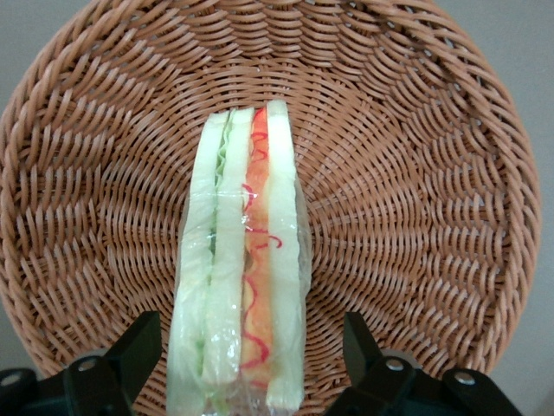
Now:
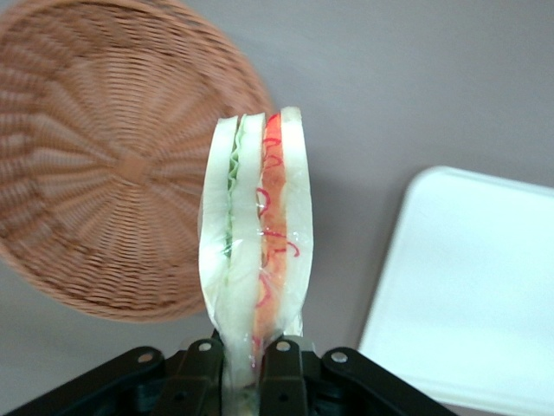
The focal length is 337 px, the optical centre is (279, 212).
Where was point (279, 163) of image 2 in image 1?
moved
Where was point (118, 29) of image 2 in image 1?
[332, 43]
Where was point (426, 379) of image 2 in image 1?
out of view
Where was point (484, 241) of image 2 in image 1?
out of view
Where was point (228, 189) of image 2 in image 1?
moved
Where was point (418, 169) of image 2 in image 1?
out of view
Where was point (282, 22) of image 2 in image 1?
[533, 107]
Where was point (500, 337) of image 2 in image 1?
out of view
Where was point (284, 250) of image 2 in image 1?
moved
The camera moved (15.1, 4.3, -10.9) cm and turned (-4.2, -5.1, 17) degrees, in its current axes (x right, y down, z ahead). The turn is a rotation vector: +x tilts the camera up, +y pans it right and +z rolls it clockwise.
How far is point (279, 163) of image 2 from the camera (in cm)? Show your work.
Same point in image 1: it moved, so can't triangulate
Estimated depth ~ 16.2 cm
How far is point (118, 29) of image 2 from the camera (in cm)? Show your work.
Same point in image 1: (332, 43)
Lens distortion: small
Without the rotation = (332, 43) rotated by (4.2, 5.1, -17) degrees = (307, -4)
Parallax in x = 307 - 118 = 189 px
Pixels from centre = 307 - 279 = 28 px
Depth = (focal length * move right - pixels from centre * move ahead) / parallax = (337 * 15.1 - 28 * (-10.9)) / 189 = (5088.7 - (-305.2)) / 189 = 5393.9 / 189 = 28.5 cm
